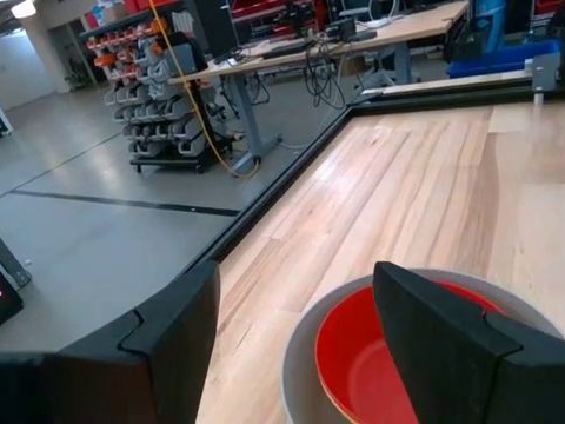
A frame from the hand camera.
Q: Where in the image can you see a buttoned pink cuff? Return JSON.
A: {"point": null}
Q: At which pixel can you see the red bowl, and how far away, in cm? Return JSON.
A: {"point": [367, 352], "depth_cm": 26}
